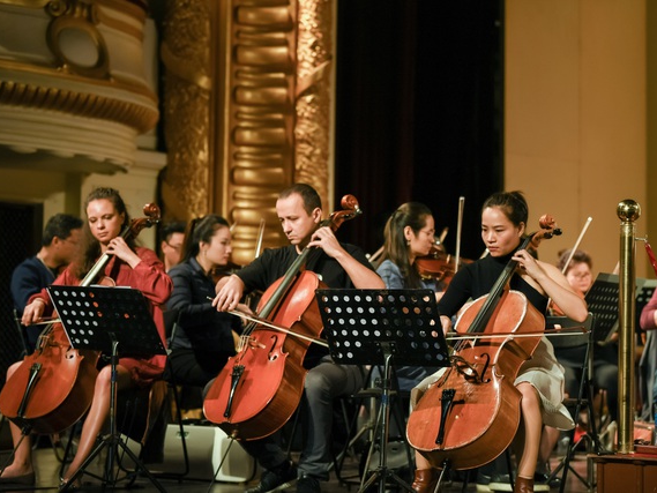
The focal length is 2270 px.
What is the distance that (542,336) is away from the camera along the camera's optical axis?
891cm

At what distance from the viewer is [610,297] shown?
38.3ft

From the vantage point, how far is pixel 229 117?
17.0 metres

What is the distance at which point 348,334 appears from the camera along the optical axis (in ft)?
27.4

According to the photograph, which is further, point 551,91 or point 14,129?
point 551,91

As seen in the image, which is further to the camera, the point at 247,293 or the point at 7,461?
the point at 7,461

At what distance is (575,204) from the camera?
69.1ft

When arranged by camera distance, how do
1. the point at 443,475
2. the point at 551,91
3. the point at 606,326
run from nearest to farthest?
1. the point at 443,475
2. the point at 606,326
3. the point at 551,91

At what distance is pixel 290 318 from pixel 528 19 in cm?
1172

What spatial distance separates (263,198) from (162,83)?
1.14m

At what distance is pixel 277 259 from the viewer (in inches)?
398

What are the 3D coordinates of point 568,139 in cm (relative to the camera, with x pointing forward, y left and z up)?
(2094, -221, 99)

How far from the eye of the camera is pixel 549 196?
67.8 feet

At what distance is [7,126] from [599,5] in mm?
9686

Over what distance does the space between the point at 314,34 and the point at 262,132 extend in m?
0.87

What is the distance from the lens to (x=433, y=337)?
8122 mm

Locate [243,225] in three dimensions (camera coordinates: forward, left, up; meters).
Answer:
(16.85, 0.63, 0.15)

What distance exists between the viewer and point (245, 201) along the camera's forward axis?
1696cm

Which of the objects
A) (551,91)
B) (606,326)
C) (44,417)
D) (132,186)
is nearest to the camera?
(44,417)

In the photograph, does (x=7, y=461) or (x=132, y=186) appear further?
(x=132, y=186)

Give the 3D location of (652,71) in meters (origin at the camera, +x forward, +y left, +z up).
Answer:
(22.18, -3.17, 1.71)

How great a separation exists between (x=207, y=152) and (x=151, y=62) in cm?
78

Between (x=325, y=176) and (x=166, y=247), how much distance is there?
137 inches
